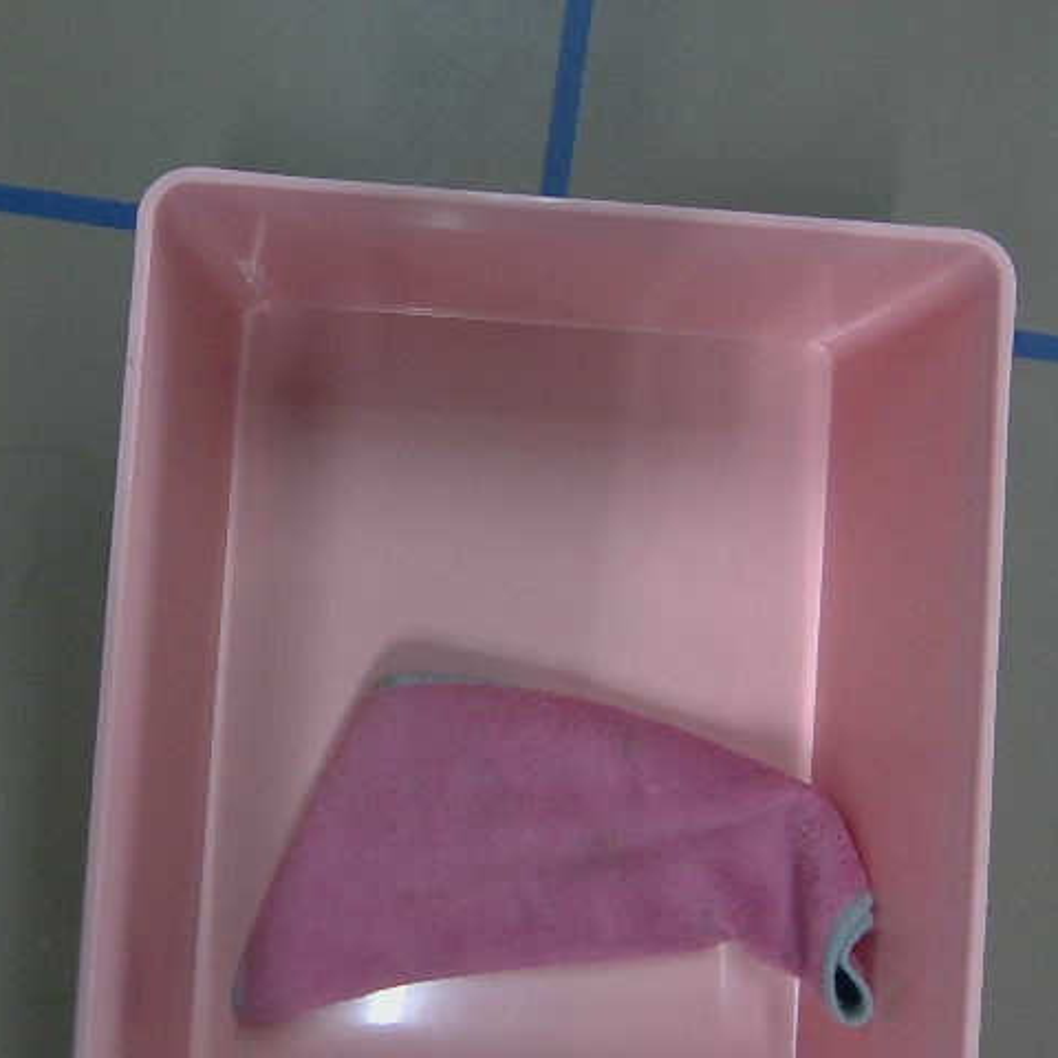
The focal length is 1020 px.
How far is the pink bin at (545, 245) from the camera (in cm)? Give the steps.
Physical span: about 24.4 cm
Edges: (108, 612), (995, 658)
Span in the image = sqrt((995 - 108)^2 + (658 - 612)^2) = 888 px
Depth = focal length * physical span / span in the image = 1020 * 24.4 / 888 = 28.0 cm
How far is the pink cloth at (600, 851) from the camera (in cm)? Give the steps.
Physical span: about 19.6 cm
Edges: (284, 853), (855, 851)
Span in the image = sqrt((855 - 284)^2 + (853 - 851)^2) = 571 px
Depth = focal length * physical span / span in the image = 1020 * 19.6 / 571 = 35.0 cm
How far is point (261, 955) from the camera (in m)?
0.35
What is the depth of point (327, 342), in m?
0.38
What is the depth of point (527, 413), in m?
0.38
